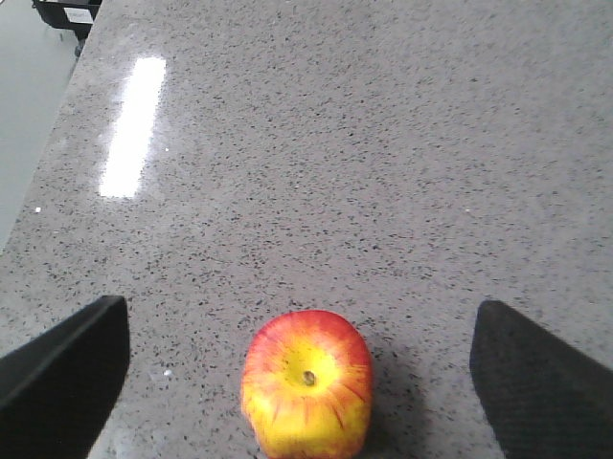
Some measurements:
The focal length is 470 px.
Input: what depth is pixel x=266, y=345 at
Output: It's roughly 0.233 m from the lens.
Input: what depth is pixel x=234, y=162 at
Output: It's roughly 0.377 m from the lens.
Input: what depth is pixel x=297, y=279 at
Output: It's roughly 0.318 m from the lens.
